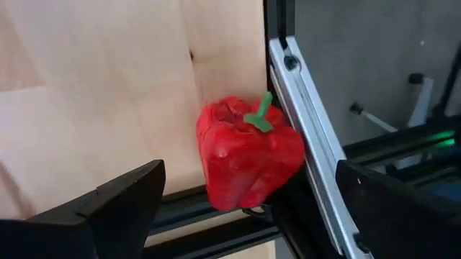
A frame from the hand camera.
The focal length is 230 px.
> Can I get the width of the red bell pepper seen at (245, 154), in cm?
6.8 cm
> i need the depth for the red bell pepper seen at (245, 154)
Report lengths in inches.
5.6 in
